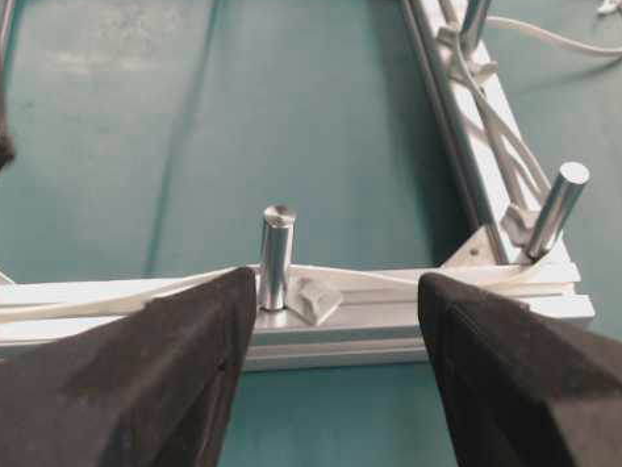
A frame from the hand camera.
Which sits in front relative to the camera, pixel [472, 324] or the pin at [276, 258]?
Pixel [472, 324]

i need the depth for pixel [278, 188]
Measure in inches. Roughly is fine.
About 17 in

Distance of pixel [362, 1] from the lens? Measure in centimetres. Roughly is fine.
About 56 cm

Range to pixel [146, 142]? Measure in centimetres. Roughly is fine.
About 45 cm

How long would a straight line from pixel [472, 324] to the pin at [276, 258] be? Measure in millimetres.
About 215 mm

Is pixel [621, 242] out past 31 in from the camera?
Nope

